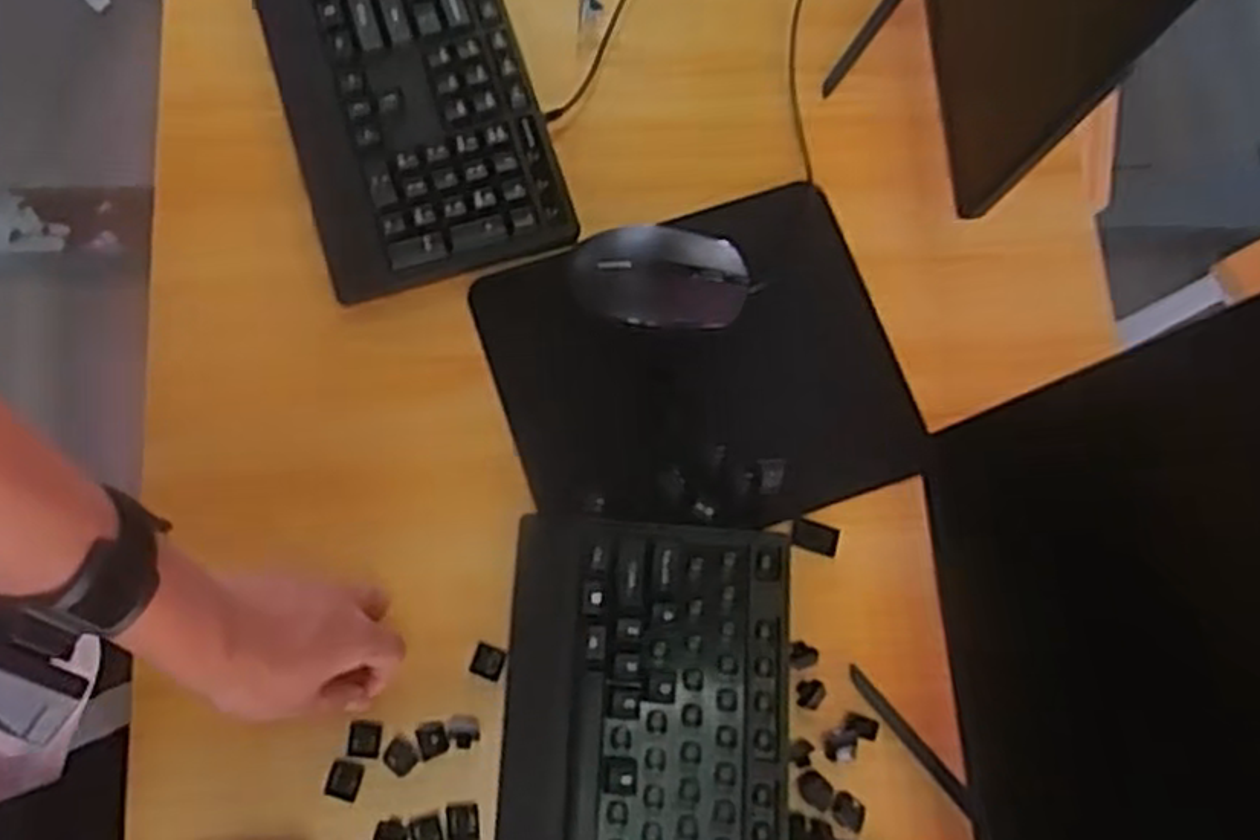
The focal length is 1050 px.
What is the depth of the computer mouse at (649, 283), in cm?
65.6
